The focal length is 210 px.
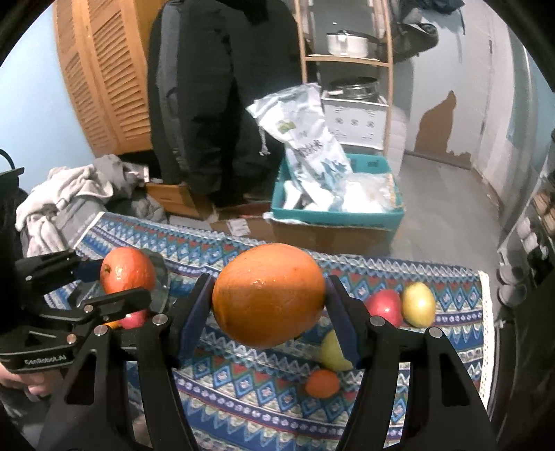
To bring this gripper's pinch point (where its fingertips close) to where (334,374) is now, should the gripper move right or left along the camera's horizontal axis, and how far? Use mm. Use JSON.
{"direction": "right", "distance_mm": 90}

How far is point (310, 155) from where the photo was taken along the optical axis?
52.7cm

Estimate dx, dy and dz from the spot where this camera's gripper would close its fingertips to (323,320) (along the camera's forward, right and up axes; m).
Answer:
(0.192, 0.091, -0.123)

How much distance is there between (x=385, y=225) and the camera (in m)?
0.49

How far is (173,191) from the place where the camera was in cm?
94.2

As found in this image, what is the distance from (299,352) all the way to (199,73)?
0.66 metres

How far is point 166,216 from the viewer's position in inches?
43.65

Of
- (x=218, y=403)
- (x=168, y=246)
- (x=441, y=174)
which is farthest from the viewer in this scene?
(x=441, y=174)

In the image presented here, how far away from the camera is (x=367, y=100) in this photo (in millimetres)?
615

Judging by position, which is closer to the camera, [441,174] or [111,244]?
[111,244]

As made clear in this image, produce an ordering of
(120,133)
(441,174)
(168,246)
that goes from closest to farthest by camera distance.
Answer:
(168,246) → (120,133) → (441,174)

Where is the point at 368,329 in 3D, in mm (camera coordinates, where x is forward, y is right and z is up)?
(68, 38, -40)

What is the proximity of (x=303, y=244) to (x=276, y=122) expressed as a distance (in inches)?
13.47

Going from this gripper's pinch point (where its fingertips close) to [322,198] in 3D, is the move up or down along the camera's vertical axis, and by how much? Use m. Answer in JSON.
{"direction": "up", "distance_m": 0.104}

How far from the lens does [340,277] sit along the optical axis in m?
0.35

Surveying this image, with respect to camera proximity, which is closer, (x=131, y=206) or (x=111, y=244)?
(x=111, y=244)

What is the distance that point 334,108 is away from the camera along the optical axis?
0.58 m

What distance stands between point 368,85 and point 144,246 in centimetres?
87.6

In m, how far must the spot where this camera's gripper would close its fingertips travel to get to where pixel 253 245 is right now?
0.29

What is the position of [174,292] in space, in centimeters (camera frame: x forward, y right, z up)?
(38.4, -18.8, -13.5)

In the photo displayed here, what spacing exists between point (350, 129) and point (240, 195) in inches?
21.83

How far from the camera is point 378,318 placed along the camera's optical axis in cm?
7.2

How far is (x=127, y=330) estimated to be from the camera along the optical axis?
0.216ft

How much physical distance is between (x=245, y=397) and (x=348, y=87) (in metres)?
0.90

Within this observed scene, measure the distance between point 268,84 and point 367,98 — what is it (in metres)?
0.38

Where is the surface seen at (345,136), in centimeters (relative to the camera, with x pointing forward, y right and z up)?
(64.4, 25.9, 29.5)

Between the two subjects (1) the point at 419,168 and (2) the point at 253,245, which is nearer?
(2) the point at 253,245
